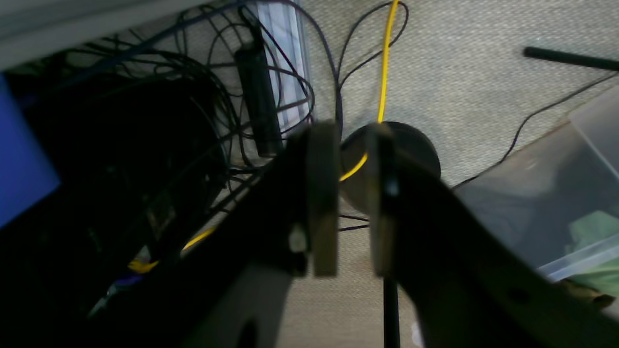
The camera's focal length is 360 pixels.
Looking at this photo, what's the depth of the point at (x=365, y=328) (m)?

1.072 metres

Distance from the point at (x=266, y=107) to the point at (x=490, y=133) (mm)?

423 millimetres

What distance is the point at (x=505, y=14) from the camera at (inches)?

21.3 inches

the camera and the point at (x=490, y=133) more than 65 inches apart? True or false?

false

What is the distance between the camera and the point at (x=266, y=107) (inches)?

25.8 inches

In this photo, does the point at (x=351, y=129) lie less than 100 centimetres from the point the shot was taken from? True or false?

true

